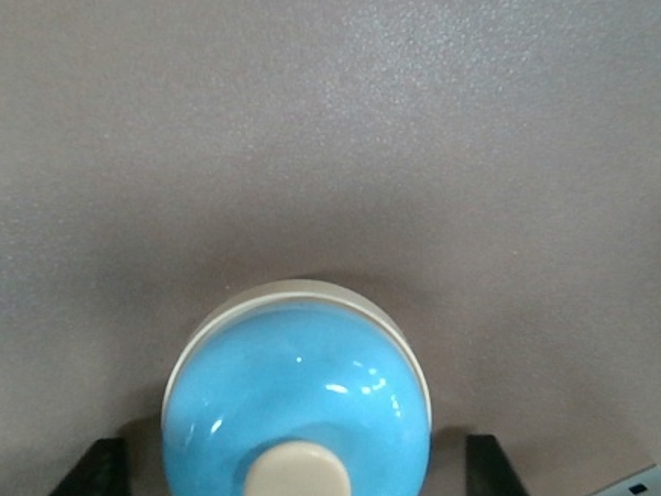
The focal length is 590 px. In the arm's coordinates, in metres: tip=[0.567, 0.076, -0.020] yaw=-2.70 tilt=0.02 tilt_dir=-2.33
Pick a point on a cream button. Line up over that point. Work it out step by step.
Cream button: pixel (296, 486)
Where the gripper would land: (296, 448)
Offset right in the image ≈ 0.002 m
Offset up in the image ≈ 0.019 m (as if seen from straight overhead; perspective puts the point's pixel below the landing spot)
Image right, in the arm's axes = (cos(yaw), sin(yaw)) = (cos(-2.70), sin(-2.70)) = (-0.904, -0.427)
Image up, in the arm's axes = (-sin(yaw), cos(yaw)) = (0.427, -0.904)
Move = offset right × image right + offset up × image up = 0.002 × (-0.904, -0.427) + 0.019 × (0.427, -0.904) = (0.006, -0.018) m
Goal = tip + move = (0.567, 0.076) + (0.006, -0.018) = (0.573, 0.058) m
Distance to move = √(0.006² + (-0.018)²) = 0.019 m
Lined up before moving (within 0.02 m)? 0.019 < 0.02, so yes
